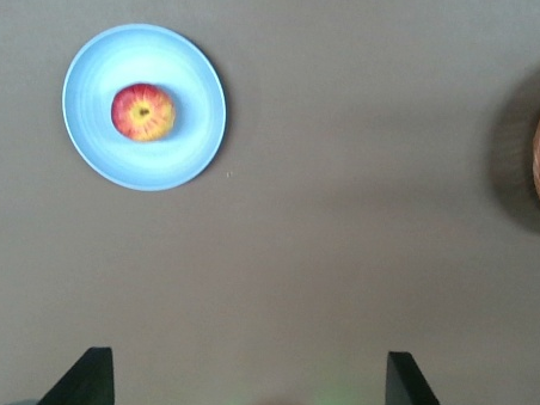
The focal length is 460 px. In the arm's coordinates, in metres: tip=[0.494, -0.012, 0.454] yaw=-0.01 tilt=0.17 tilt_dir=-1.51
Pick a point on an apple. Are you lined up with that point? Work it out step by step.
Apple: pixel (141, 108)
Spot straight below the gripper: (267, 163)
Offset right in the image ≈ -0.138 m
Offset up in the image ≈ 0.078 m
Image right, in the arm's axes = (cos(yaw), sin(yaw)) = (cos(-0.01), sin(-0.01)) = (1.000, -0.010)
Image up, in the arm's axes = (-sin(yaw), cos(yaw)) = (0.010, 1.000)
Move = offset right * image right + offset up * image up = -0.138 * (1.000, -0.010) + 0.078 * (0.010, 1.000) = (-0.137, 0.079) m
New position = tip + move = (0.494, -0.012) + (-0.137, 0.079) = (0.357, 0.067) m
Length of the move = sqrt((-0.137)^2 + 0.079^2) = 0.158 m
Lined up (within 0.02 m)? 0.158 >= 0.02, so no
